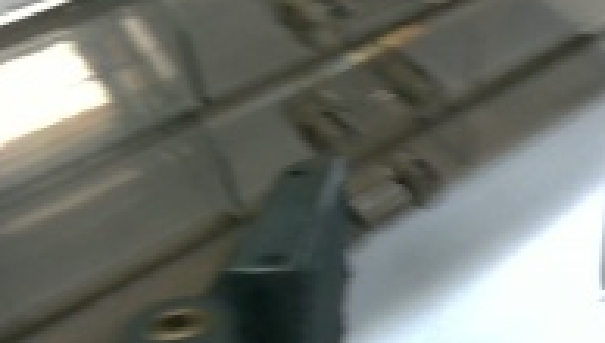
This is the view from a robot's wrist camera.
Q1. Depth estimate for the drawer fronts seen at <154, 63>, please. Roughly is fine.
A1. about 13 cm

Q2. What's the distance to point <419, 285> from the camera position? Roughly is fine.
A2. about 19 cm

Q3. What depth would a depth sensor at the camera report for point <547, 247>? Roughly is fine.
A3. about 19 cm

